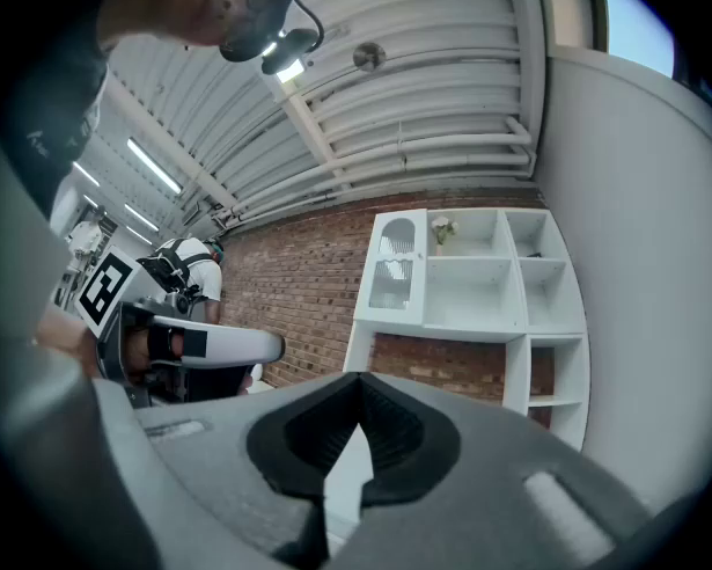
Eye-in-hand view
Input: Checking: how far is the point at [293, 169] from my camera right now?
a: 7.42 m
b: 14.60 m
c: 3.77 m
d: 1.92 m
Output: d
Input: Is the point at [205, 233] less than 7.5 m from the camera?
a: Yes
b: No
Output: a
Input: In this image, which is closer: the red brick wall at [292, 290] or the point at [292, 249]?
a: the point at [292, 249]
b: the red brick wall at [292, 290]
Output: b
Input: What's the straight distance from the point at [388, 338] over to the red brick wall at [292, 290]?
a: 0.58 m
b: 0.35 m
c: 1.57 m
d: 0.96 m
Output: d
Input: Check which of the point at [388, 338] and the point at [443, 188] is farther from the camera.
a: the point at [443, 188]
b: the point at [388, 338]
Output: a
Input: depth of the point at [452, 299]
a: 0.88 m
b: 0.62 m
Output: a
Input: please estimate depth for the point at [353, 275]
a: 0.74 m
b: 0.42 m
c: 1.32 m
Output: c
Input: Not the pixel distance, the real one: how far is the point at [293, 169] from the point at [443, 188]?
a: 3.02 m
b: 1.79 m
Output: b
